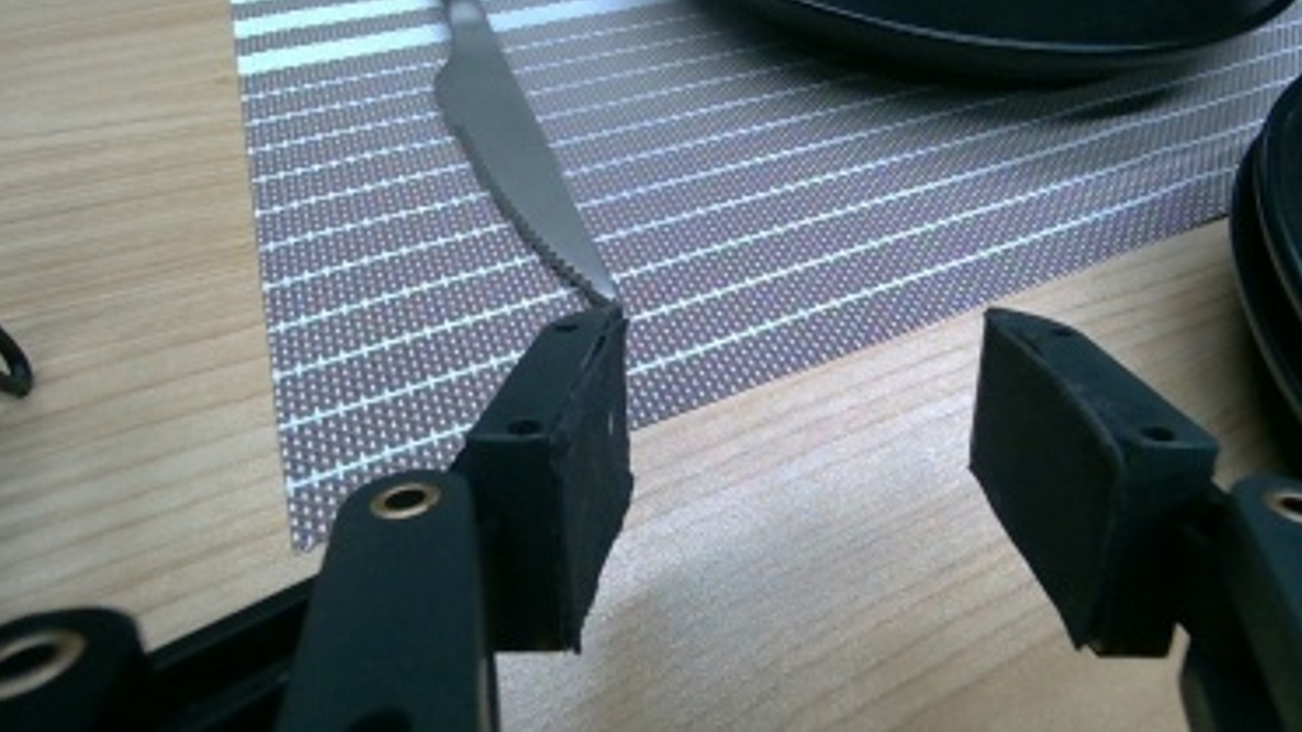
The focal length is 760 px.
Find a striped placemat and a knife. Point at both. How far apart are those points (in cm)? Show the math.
Striped placemat: at (824, 201), depth ~ 18.3 cm
Knife: at (477, 92), depth ~ 20.2 cm
Gap across the image ~ 9.6 cm
Depth gap = 20.2 - 18.3 = 1.9 cm
Straight-line distance = sqrt(gap across the image**2 + depth gap**2) = sqrt(9.6**2 + 1.9**2) = 9.8 cm
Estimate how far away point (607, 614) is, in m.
0.115
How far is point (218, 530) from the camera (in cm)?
12.1
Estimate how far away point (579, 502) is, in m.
0.077
